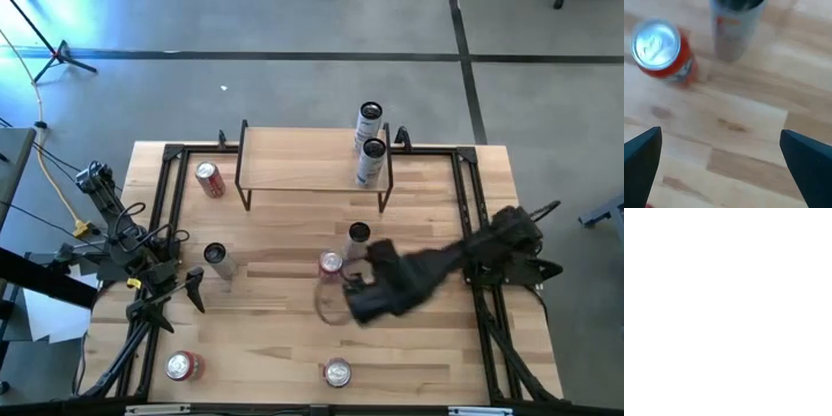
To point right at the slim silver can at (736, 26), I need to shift 0.7 inches right and 2.5 inches up.
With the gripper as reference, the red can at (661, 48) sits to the left.
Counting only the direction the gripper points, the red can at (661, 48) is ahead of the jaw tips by 4.4 inches.
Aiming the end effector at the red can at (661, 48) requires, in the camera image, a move up.
